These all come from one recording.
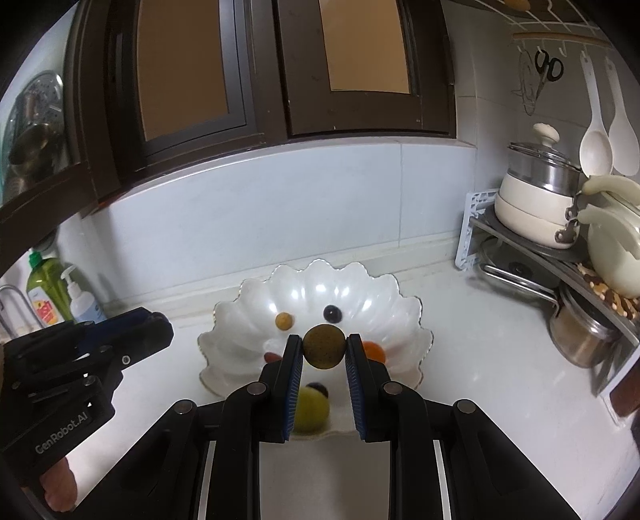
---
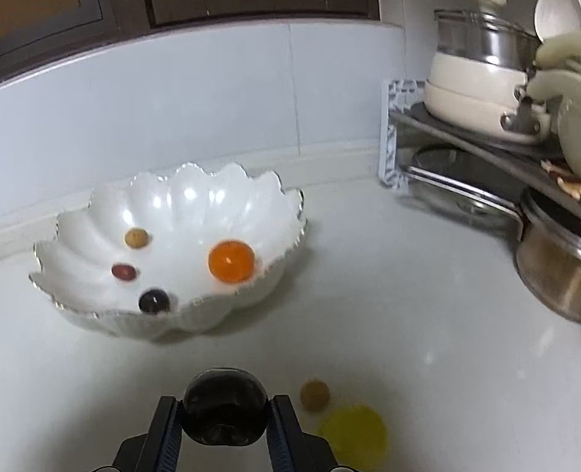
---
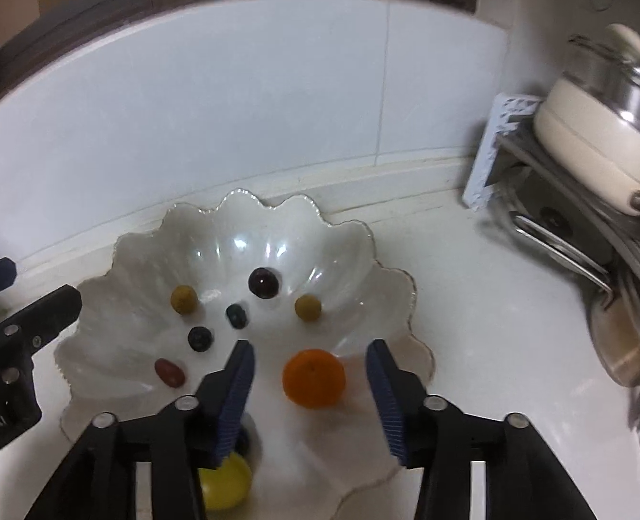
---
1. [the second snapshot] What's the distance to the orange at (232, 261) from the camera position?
34.6 cm
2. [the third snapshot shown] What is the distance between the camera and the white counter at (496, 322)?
25.6 cm
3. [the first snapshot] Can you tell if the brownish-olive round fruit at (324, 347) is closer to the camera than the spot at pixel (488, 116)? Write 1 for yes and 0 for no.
1
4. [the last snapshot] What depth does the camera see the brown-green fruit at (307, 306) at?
24.7 cm
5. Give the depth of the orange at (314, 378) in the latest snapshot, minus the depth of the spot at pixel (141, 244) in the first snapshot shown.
-15.2 cm
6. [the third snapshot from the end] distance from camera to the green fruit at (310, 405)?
21.1 cm
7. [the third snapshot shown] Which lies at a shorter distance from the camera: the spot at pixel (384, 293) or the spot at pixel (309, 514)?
the spot at pixel (309, 514)
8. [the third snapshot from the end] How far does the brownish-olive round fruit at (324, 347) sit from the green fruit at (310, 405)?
13.5 cm
